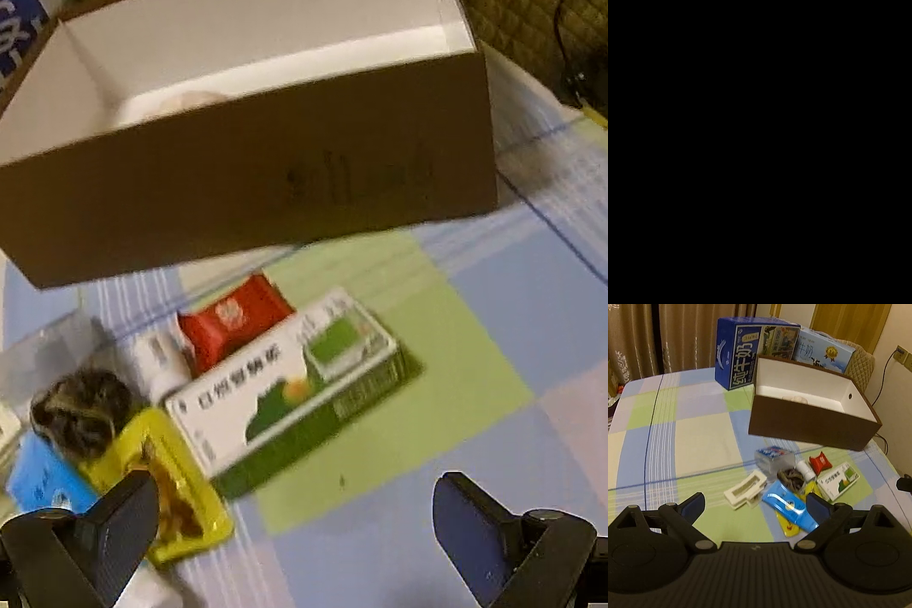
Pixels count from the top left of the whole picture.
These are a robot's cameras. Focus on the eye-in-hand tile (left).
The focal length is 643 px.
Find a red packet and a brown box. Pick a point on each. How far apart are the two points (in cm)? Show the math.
Red packet: at (234, 321), depth ≈ 36.6 cm
Brown box: at (247, 185), depth ≈ 37.5 cm
Offset in the image plane ≈ 8.2 cm
Depth offset = 37.5 − 36.6 = 0.9 cm
Total distance = √(offset in the image plane² + depth offset²) = √(8.2² + 0.9²) = 8.2 cm
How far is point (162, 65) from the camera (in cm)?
56.8
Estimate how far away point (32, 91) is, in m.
0.476
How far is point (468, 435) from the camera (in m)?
0.306
